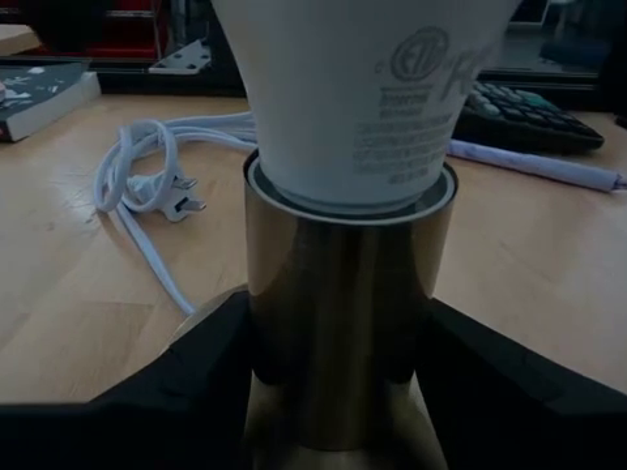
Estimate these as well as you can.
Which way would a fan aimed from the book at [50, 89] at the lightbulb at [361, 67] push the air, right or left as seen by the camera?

right

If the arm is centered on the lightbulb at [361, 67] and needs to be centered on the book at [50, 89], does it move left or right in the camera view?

left

